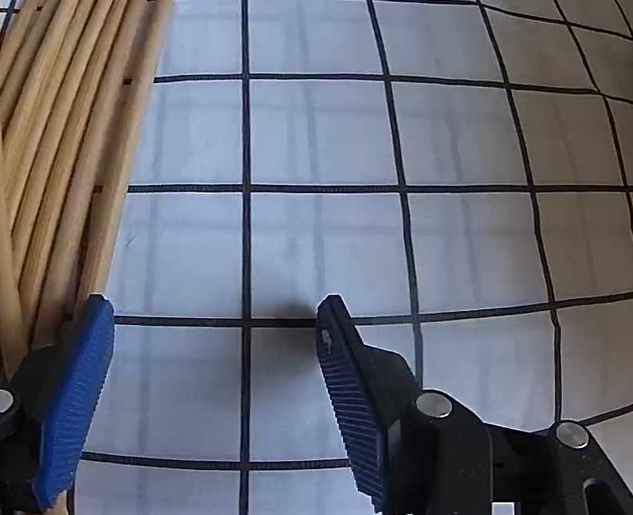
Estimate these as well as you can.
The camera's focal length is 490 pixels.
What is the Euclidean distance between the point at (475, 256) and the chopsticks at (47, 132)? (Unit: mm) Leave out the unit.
137
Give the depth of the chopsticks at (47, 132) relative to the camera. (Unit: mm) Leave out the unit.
129
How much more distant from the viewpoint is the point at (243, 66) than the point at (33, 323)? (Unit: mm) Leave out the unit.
35
